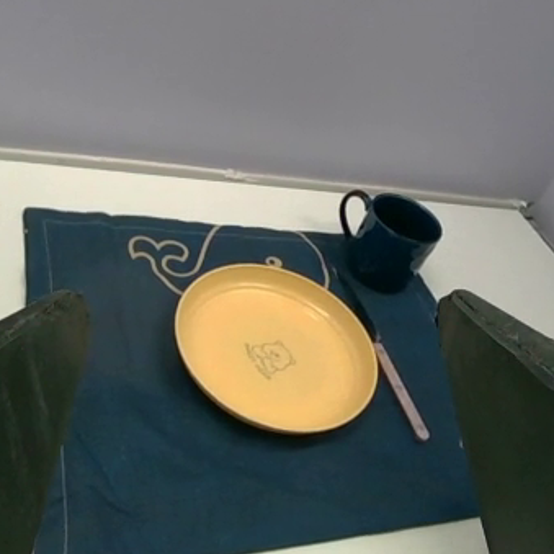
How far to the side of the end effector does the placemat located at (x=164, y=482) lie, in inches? 3.4 inches left.
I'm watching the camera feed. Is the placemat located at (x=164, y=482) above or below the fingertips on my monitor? Below.
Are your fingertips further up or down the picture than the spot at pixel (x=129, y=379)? Up.
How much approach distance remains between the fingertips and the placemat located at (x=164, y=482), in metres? 0.072 metres.
